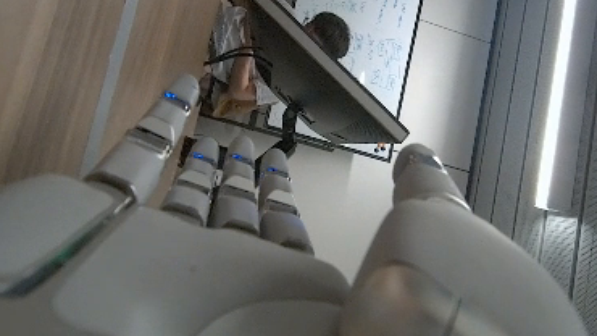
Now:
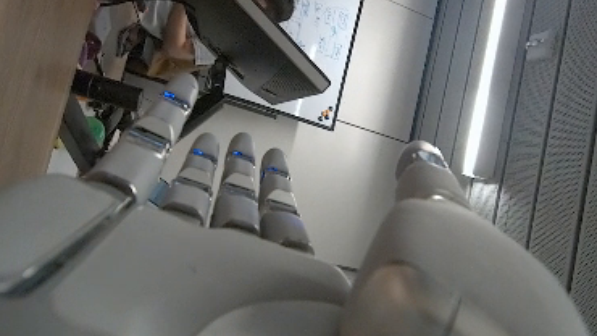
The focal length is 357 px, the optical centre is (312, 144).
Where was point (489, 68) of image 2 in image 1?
[559, 93]
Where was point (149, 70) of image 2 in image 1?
[214, 111]
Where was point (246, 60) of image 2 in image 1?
[318, 109]
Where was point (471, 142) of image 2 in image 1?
[543, 173]
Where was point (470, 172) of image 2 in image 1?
[543, 204]
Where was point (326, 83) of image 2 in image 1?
[405, 132]
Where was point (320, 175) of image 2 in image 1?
[377, 207]
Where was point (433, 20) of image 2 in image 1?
[489, 44]
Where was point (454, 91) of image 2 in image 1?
[518, 117]
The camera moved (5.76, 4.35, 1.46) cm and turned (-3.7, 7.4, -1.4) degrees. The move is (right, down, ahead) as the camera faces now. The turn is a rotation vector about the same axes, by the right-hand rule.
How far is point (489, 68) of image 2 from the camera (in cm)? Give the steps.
Match in image 1: (559, 93)
Lens distortion: small, but non-square pixels can throw off triangulation
Depth ≈ 182.5 cm
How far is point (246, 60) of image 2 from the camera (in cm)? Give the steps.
Match in image 1: (318, 109)
Lens distortion: small, but non-square pixels can throw off triangulation
Depth ≈ 78.7 cm
